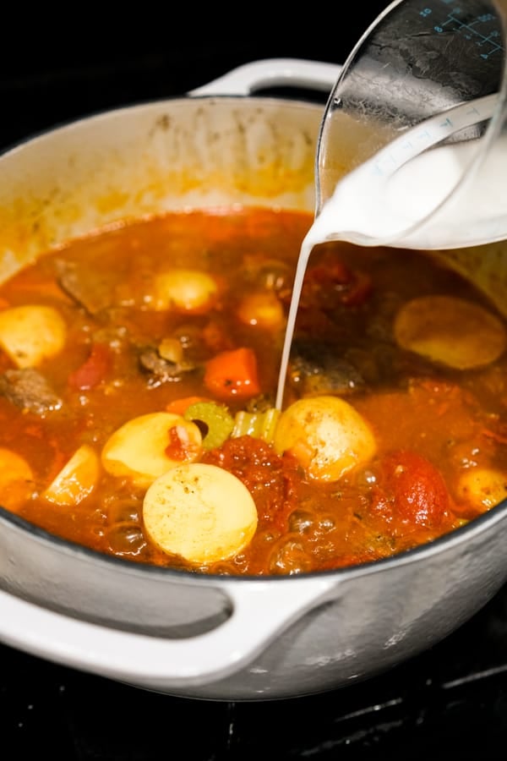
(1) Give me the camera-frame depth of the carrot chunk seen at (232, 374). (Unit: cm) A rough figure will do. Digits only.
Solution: 60
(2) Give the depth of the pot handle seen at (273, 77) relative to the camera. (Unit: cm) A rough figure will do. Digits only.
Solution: 65
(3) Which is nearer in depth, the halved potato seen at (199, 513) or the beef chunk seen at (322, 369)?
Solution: halved potato
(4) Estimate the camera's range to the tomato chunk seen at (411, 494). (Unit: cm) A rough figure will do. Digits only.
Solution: 54
